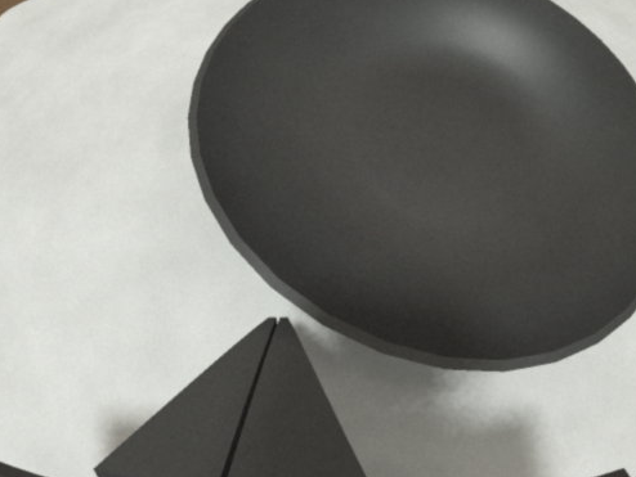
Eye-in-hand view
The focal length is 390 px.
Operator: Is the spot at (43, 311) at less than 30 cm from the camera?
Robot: Yes
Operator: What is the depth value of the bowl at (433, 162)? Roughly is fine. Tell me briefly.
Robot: Estimated at 15 cm.
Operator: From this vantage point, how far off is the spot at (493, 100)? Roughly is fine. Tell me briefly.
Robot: Somewhere near 16 cm.
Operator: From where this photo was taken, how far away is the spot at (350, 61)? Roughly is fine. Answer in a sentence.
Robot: The depth is 16 cm.
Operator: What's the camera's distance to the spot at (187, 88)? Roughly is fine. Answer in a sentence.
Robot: The camera is 17 cm from the spot at (187, 88).
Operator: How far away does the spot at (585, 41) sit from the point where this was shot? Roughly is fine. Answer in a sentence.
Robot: Its depth is about 14 cm.
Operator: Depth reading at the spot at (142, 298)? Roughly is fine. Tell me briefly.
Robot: Maybe 14 cm.
